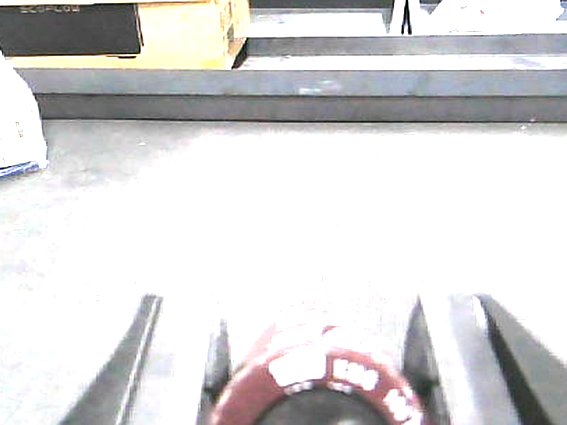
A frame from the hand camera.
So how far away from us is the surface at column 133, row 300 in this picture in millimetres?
603 millimetres

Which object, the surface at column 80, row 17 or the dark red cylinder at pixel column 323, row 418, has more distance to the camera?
the surface at column 80, row 17

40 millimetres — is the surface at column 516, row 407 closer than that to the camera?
no

